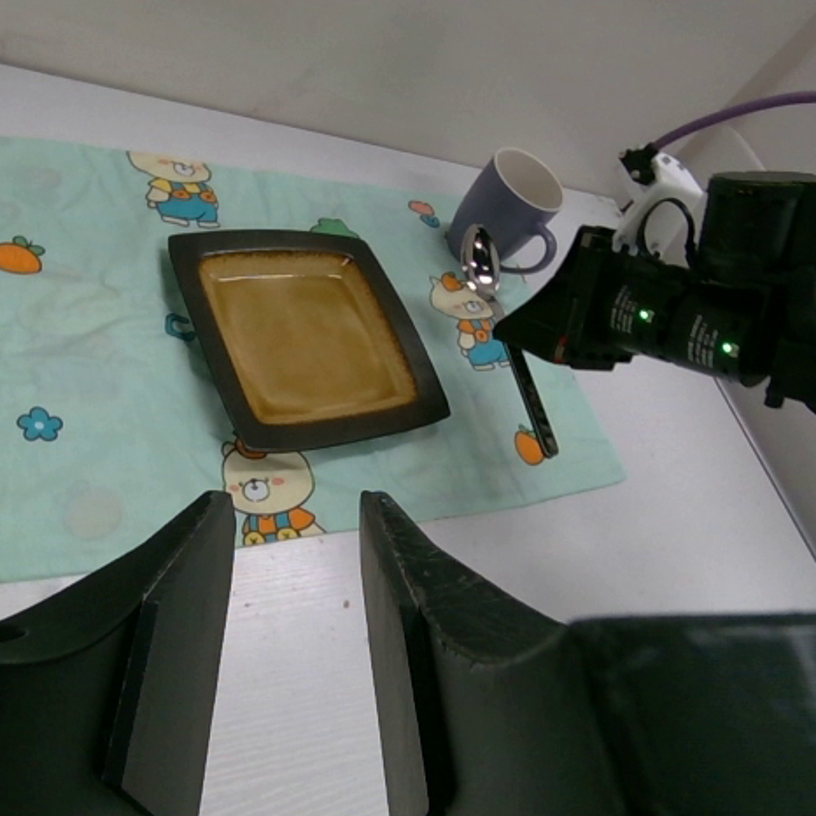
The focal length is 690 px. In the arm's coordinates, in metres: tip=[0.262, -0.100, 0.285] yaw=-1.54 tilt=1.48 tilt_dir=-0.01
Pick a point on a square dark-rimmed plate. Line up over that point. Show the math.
Square dark-rimmed plate: at (312, 349)
Where the gripper would land: (98, 721)
Gap right in the picture ≈ 0.120 m
Gap up in the picture ≈ 0.287 m
Picture right, in the arm's axes = (cos(yaw), sin(yaw)) = (cos(-1.54), sin(-1.54)) = (0.031, -1.000)
Picture up, in the arm's axes = (-sin(yaw), cos(yaw)) = (1.000, 0.031)
Move = gap right × picture right + gap up × picture up = 0.120 × (0.031, -1.000) + 0.287 × (1.000, 0.031) = (0.291, -0.111) m
Goal = tip + move = (0.262, -0.100) + (0.291, -0.111) = (0.553, -0.211) m
Length of the move = √(0.291² + (-0.111)²) = 0.311 m
Lined up to begin with (within 0.02 m)? 0.311 ≥ 0.02, so no
